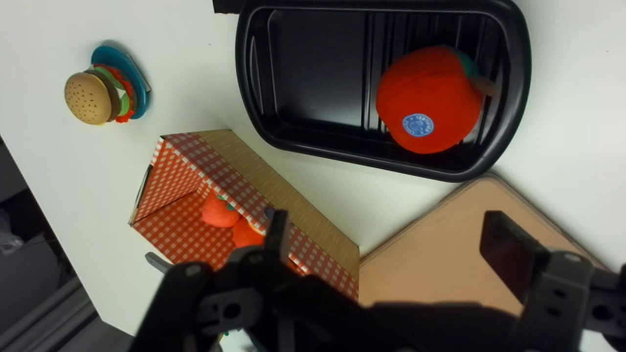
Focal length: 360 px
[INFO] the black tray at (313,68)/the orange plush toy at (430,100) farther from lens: black tray
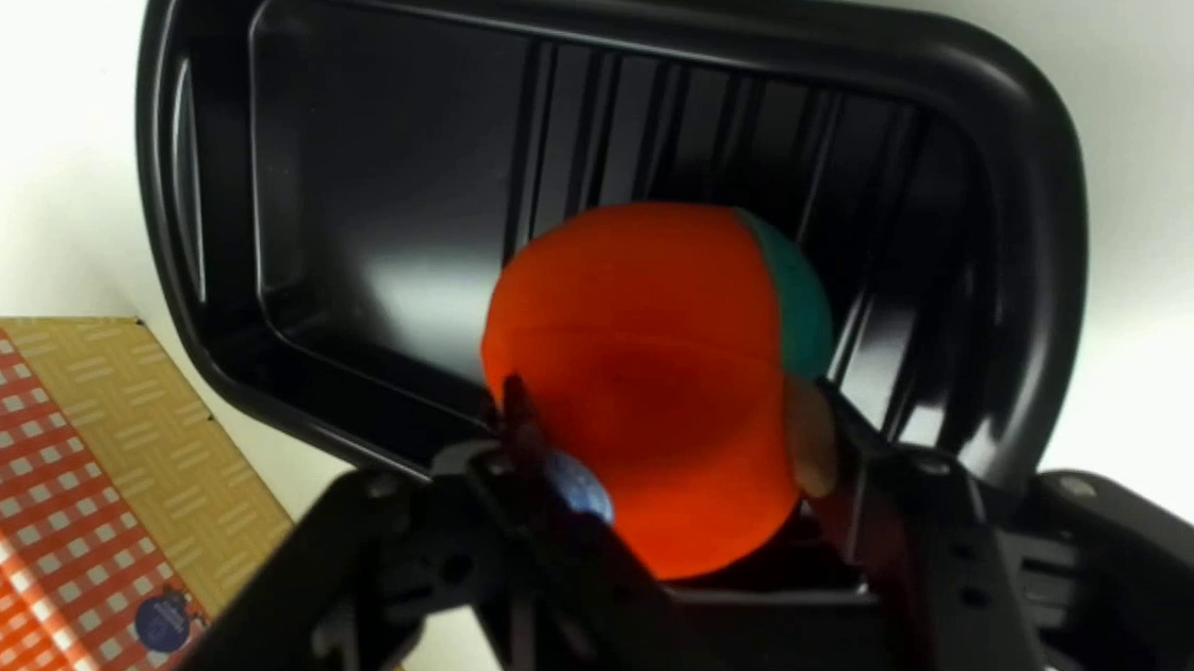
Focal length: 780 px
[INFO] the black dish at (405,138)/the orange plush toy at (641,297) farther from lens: black dish
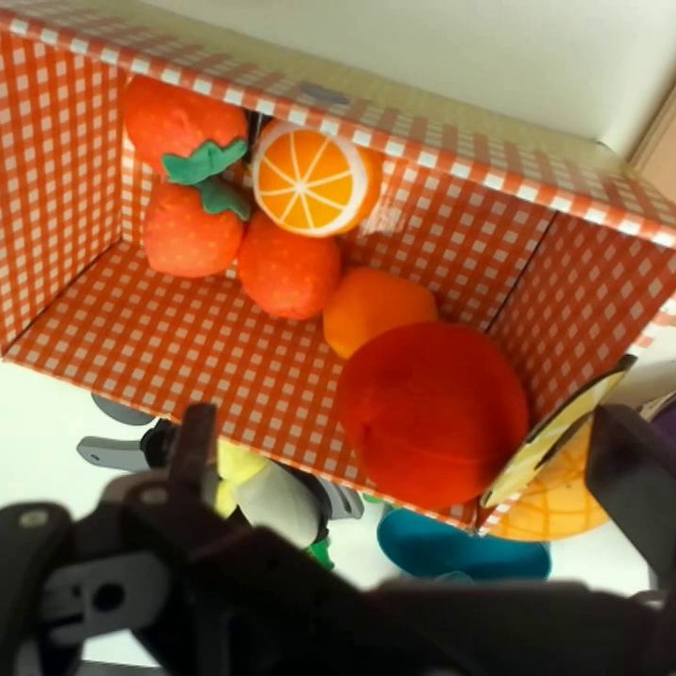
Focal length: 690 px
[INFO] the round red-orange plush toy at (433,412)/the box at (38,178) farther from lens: box
